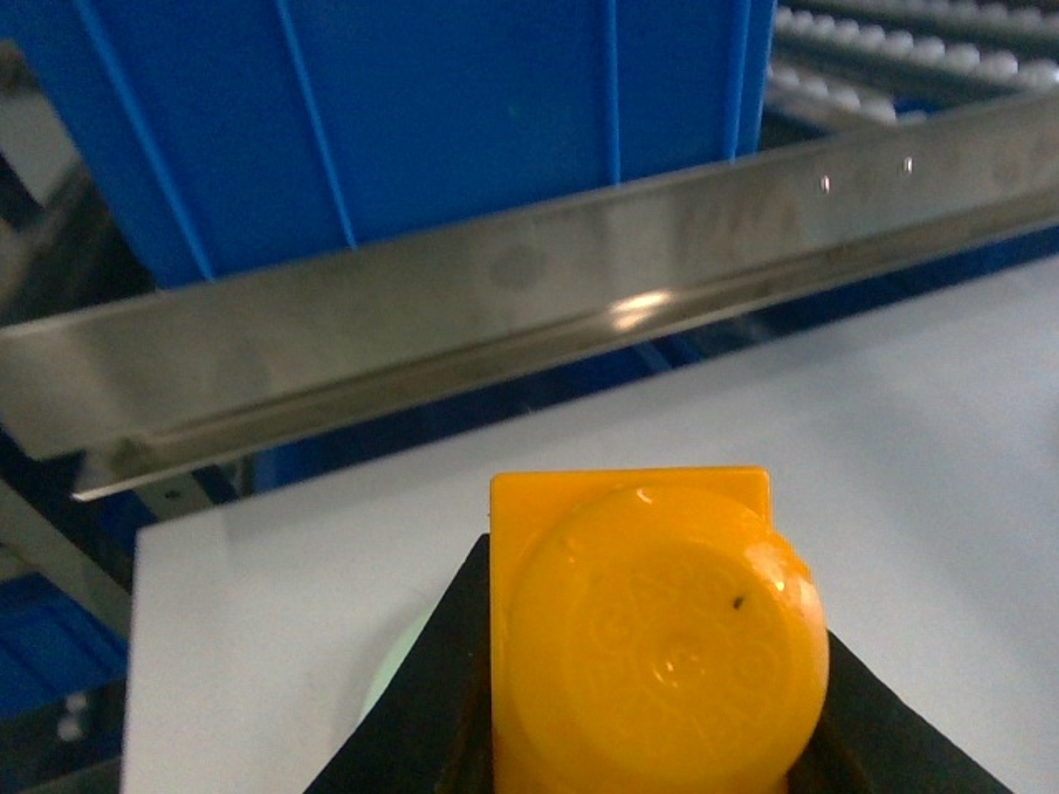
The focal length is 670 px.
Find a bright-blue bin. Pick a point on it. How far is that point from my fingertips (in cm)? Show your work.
Where the fingertips would meet: at (603, 561), depth ≈ 10.0 cm
Bright-blue bin: at (258, 133), depth ≈ 27.9 cm
Ahead = object depth − fingertip depth = 27.9 − 10.0 = 17.9 cm
Right of the fingertips ≈ -12.9 cm
Down from the fingertips ≈ -13.9 cm
Total distance = √(ahead² + right² + down²) = √(17.9² + (-12.9)² + (-13.9)²) = 26.1 cm
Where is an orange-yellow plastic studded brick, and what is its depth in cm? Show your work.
Position in the image: (659, 636)
Opposite edges: (492, 631), (824, 631)
Apparent size = 824 − 492 = 332 px
True size ≈ 3.3 cm
Depth = focal length × true size / apparent size = 670 × 3.3 / 332 = 6.7 cm
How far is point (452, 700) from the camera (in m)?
0.07
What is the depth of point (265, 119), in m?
0.28
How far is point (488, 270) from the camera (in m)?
0.34
